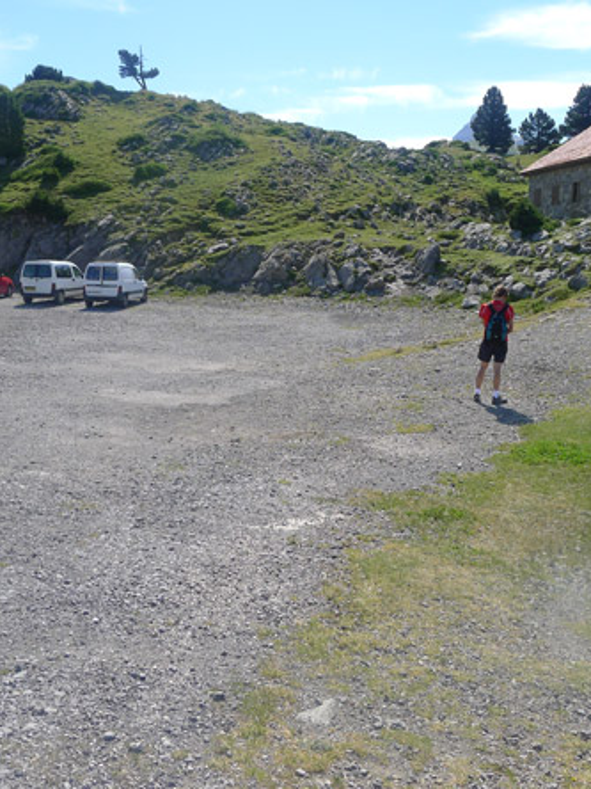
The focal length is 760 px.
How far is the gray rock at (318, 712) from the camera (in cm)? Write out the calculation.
Opposite edges: (297, 721), (337, 701)
Actual span ≈ 33.5 cm
Apparent span = √((337 − 297)² + (721 − 701)²) = 45 px
Distance = focal length × actual span ÷ apparent span = 760 × 33.5 ÷ 45 = 565.8 cm
